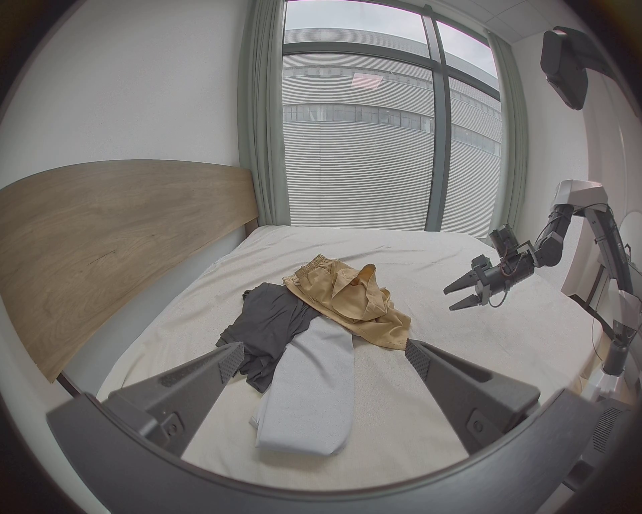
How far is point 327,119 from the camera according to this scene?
48.13 inches

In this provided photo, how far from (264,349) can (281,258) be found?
0.529m

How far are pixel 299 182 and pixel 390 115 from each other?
101.1 cm

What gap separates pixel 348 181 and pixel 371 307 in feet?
4.240

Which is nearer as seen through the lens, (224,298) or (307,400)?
(307,400)

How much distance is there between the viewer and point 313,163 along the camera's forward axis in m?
1.372

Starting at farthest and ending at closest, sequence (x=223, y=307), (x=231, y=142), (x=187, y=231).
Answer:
1. (x=231, y=142)
2. (x=187, y=231)
3. (x=223, y=307)

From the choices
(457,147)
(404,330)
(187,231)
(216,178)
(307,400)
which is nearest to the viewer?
(307,400)

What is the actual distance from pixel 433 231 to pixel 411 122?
102.6 centimetres

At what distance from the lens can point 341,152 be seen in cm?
133.7

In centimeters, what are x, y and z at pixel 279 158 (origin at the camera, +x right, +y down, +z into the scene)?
(-31.4, -74.7, 118.0)

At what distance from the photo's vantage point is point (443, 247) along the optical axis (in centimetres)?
101.4

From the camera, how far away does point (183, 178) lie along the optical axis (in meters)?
0.554

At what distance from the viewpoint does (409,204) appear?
1511 mm

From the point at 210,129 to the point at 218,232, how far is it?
625mm

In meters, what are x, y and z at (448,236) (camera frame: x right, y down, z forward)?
(1.083, -0.177, 1.265)

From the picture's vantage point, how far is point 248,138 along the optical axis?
1120 mm

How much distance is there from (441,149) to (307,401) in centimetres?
188.9

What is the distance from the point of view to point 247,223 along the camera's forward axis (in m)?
1.359

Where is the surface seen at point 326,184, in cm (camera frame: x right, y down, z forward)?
(4.8, -63.0, 144.4)

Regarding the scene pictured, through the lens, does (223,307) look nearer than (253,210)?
Yes

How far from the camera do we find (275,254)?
854mm

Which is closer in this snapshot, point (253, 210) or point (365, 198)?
point (253, 210)
